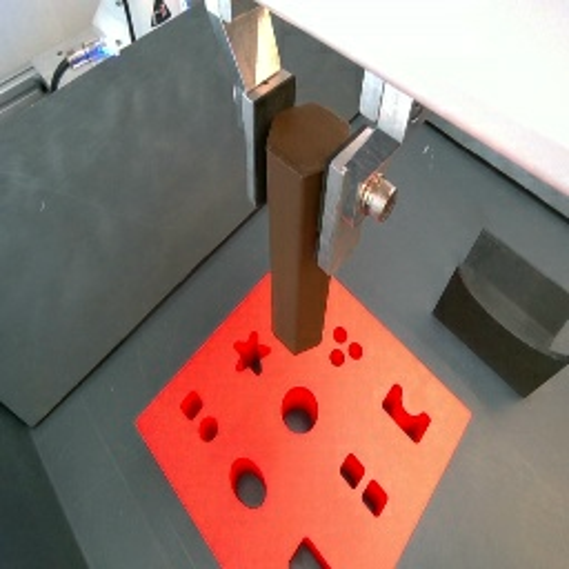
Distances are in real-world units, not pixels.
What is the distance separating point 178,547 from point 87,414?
0.153m

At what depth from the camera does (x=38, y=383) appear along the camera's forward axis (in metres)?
0.374

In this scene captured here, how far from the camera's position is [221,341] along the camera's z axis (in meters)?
0.366

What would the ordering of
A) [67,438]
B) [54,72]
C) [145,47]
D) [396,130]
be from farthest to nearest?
[54,72] → [145,47] → [67,438] → [396,130]

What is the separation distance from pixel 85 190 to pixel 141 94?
0.105 m

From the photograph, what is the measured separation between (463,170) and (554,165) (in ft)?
1.791

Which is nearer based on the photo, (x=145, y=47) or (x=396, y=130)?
(x=396, y=130)

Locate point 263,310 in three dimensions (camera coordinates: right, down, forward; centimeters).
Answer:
(-1.6, 1.9, 38.1)

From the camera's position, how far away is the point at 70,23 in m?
0.691

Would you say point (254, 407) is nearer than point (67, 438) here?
Yes

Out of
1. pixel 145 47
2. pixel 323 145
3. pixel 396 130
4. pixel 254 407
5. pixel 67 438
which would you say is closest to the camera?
pixel 396 130

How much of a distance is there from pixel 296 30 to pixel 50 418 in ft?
1.634

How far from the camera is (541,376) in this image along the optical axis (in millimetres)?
358

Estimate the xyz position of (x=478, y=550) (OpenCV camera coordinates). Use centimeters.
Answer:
(19.1, 18.7, 32.7)

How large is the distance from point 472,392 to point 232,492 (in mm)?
277

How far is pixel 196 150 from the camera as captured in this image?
1.462ft

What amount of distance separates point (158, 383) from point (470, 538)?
343 millimetres

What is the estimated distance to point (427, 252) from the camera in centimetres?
47.2

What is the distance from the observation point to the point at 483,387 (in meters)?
0.392

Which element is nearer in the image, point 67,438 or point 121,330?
point 67,438

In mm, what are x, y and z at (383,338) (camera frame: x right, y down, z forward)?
(111, 41, 364)

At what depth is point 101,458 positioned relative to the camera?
36.6cm

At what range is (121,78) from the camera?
391 mm
